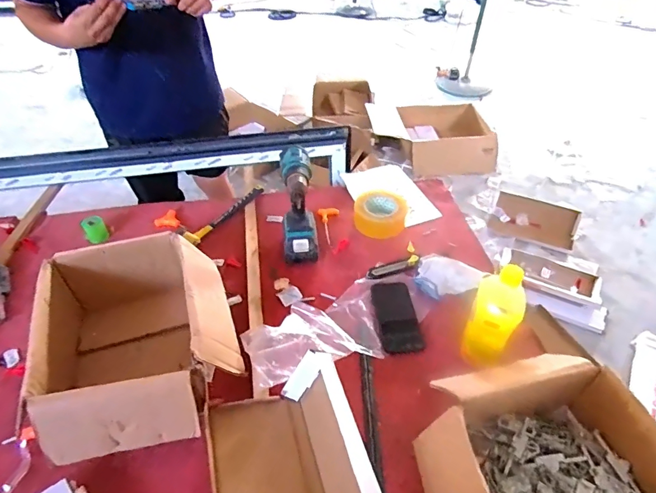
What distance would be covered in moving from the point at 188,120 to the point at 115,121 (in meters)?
0.233

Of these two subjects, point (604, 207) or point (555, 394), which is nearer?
point (555, 394)

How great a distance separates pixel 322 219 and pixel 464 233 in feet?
1.192

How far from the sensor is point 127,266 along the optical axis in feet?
2.868

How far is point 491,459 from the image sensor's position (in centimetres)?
59.0

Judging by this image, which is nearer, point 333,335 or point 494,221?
point 333,335

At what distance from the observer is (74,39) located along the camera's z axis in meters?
1.011

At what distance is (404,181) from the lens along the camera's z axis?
1.201m

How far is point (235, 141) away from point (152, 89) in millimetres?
339

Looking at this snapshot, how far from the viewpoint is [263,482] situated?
59.4 cm

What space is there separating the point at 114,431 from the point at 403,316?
52.1cm

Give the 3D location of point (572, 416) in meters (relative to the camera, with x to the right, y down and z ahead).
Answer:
(0.383, 0.266, 0.666)

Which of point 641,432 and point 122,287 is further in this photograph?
point 122,287

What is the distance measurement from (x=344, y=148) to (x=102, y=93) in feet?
2.498

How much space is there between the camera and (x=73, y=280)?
0.827 metres

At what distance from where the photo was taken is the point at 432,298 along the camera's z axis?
2.910 ft

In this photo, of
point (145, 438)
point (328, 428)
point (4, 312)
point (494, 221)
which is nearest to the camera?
point (145, 438)

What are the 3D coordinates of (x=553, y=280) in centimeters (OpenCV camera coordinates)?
(107.4, 16.4, 202.3)

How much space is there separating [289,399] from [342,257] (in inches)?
14.72

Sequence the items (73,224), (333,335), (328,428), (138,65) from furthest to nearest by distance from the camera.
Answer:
(138,65)
(73,224)
(333,335)
(328,428)

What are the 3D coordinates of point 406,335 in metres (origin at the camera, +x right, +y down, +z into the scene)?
(0.148, 0.168, 0.805)

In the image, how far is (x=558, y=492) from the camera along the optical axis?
56.5 cm

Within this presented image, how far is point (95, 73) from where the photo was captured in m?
1.227
